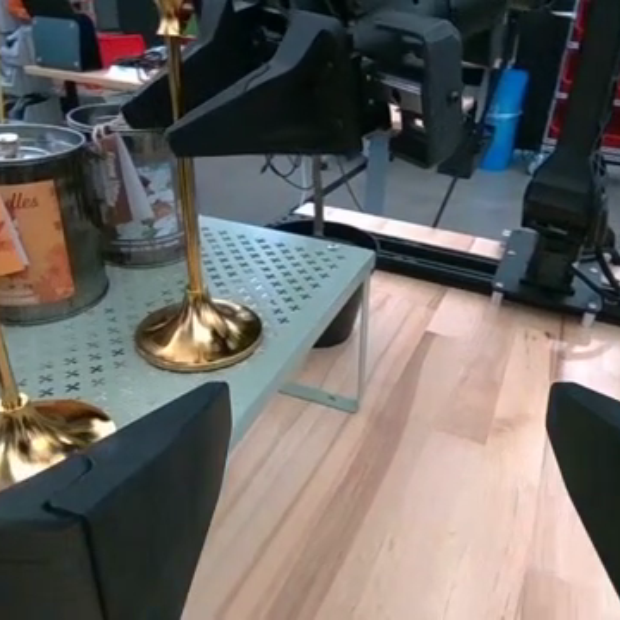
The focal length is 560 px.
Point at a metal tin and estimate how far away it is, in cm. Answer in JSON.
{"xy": [31, 155], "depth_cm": 28.1}
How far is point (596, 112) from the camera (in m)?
0.562
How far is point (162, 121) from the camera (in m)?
0.262
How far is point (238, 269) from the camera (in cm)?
37.7
